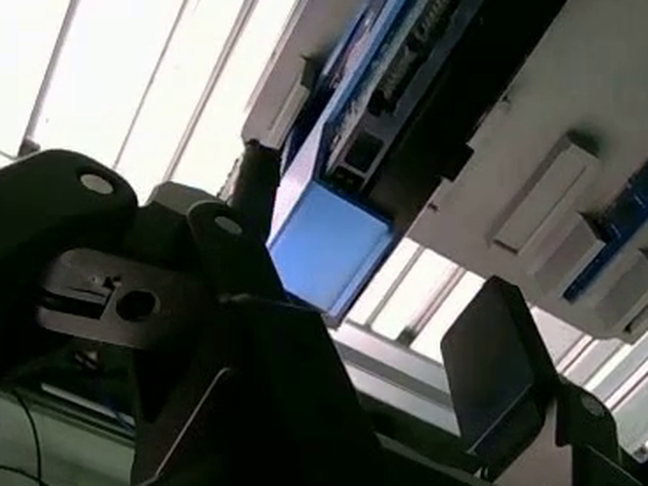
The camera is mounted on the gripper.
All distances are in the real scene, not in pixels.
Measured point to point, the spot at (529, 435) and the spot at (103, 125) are 24.5 cm apart.
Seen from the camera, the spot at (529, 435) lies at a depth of 11.7 cm.
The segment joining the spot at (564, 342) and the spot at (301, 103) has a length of 18.2 cm.
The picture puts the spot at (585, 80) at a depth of 28.1 cm.
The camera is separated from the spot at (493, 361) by 13.3 cm.
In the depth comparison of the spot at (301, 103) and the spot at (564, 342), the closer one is the spot at (301, 103).
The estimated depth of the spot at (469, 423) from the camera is 12.9 cm.
